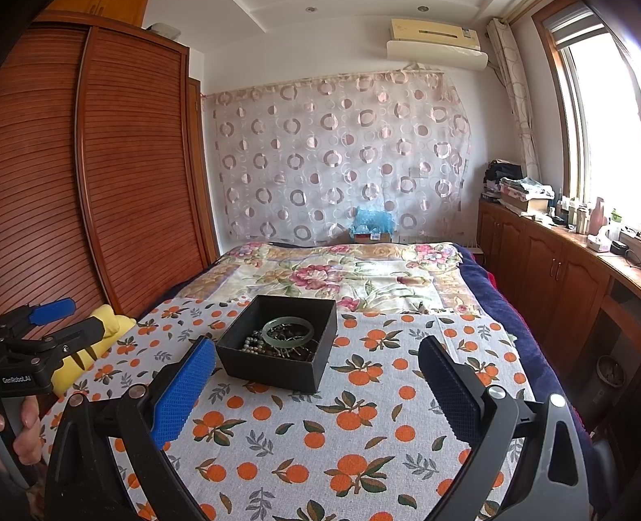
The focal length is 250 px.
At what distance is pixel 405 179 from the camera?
76.28 inches

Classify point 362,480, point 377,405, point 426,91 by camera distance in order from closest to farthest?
point 362,480 < point 377,405 < point 426,91

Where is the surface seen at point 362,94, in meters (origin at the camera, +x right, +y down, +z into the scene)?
(0.349, -1.371, 1.724)

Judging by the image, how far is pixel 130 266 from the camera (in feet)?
2.79

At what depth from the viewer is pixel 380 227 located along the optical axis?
2.03 metres

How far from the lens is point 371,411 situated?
236 mm

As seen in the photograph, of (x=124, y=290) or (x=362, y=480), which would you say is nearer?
(x=362, y=480)

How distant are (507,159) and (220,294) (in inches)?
95.79

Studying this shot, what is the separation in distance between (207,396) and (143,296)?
0.93 metres

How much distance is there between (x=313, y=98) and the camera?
5.895ft

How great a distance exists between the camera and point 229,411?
242 millimetres

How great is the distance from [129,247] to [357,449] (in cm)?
110.2

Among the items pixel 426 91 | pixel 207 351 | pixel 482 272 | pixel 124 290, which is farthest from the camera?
pixel 426 91

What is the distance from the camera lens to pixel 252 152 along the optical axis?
6.700 ft

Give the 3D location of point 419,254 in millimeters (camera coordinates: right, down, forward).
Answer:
(555, -34, 1334)

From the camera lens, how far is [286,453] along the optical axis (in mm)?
193

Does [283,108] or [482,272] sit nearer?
[482,272]

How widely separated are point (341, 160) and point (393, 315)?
1.83m

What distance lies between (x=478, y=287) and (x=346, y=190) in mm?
1399

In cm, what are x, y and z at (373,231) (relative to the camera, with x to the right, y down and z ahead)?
(43.7, -23.7, 202.4)

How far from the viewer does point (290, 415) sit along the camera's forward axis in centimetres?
23.9

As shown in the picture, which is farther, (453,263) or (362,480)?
(453,263)

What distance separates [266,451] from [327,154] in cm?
207.7
